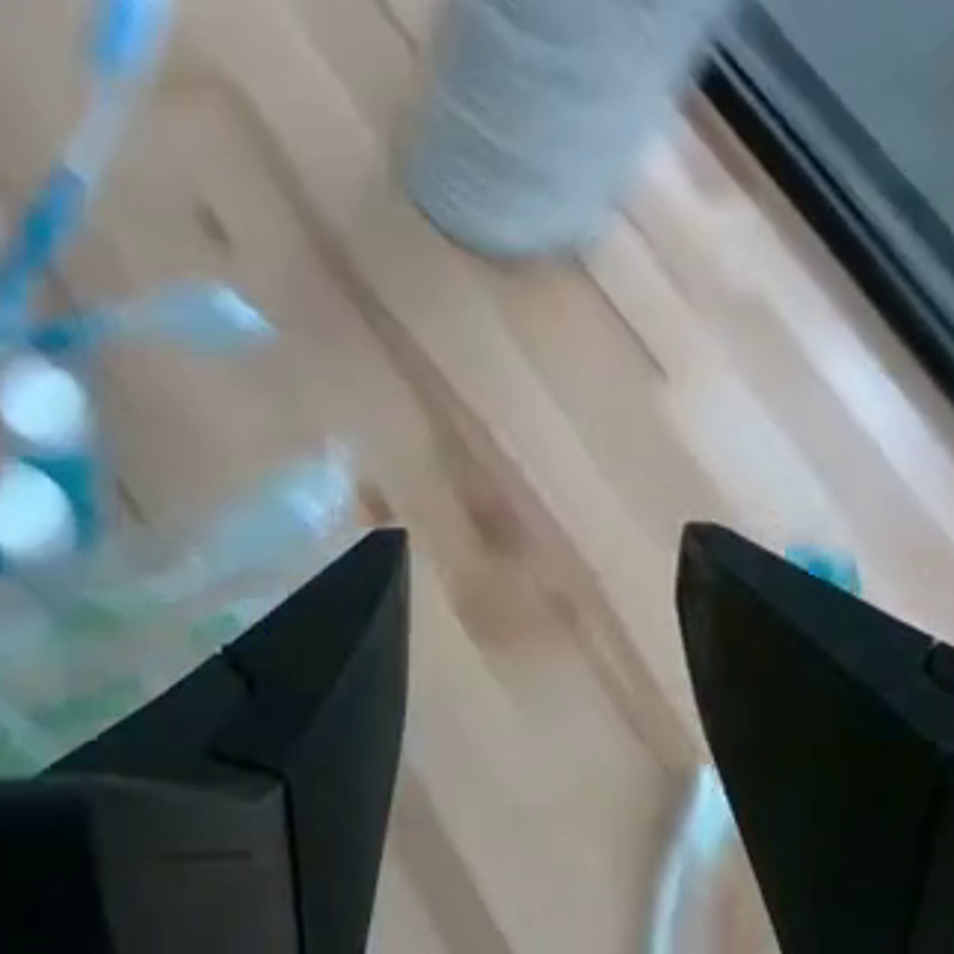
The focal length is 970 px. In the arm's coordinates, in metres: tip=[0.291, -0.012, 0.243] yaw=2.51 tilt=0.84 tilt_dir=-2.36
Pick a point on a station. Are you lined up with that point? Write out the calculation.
Station: pixel (19, 525)
Spot straight below the gripper: (373, 794)
Error right in the image ≈ -0.105 m
Error up in the image ≈ 0.054 m
Image right, in the arm's axes = (cos(yaw), sin(yaw)) = (cos(2.51), sin(2.51)) = (-0.807, 0.590)
Image up, in the arm's axes = (-sin(yaw), cos(yaw)) = (-0.590, -0.807)
Move = error right × image right + error up × image up = -0.105 × (-0.807, 0.590) + 0.054 × (-0.590, -0.807) = (0.053, -0.106) m
Goal = tip + move = (0.291, -0.012) + (0.053, -0.106) = (0.344, -0.118) m
Length of the move = √(0.053² + (-0.106)²) = 0.119 m
Lined up (within 0.02 m)? 0.119 ≥ 0.02, so no
